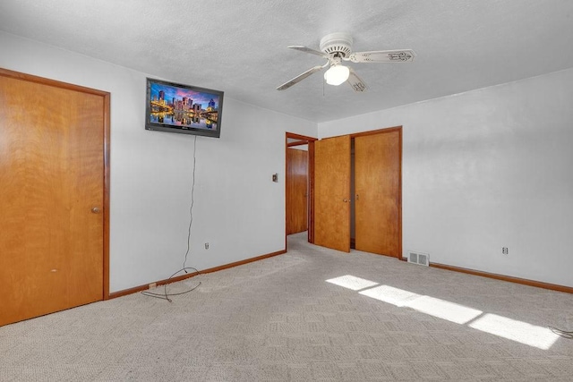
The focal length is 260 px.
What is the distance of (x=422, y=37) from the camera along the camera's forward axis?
2.30 meters

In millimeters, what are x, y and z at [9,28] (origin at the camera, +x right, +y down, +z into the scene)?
(-2306, -1356, 2197)

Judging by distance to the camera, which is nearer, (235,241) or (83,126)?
(83,126)

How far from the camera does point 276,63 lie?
110 inches

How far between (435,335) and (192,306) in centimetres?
225

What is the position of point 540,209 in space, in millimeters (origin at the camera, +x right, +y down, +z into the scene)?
(3076, 228, 3199)

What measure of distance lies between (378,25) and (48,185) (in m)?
3.28

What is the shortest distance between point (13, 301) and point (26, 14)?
2.38 m

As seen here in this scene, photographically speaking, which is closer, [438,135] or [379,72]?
[379,72]

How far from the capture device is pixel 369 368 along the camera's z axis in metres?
1.79

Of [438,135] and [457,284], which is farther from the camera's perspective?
[438,135]

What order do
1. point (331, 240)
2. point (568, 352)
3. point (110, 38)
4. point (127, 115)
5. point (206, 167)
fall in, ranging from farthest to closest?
1. point (331, 240)
2. point (206, 167)
3. point (127, 115)
4. point (110, 38)
5. point (568, 352)

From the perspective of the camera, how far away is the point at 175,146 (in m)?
3.39

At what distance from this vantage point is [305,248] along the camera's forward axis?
523 cm

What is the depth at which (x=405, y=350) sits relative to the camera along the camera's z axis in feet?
6.52

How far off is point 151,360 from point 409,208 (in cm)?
396

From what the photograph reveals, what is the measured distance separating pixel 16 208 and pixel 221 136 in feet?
7.59

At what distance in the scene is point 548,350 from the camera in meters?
1.98

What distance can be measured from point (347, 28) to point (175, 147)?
2.41m

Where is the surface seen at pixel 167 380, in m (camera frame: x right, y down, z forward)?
(-0.75, 1.20, 1.67)

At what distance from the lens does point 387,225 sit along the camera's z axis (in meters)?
4.67

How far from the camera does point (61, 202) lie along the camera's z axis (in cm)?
258

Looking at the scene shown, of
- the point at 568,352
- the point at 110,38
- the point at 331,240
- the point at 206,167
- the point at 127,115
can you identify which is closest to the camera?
the point at 568,352
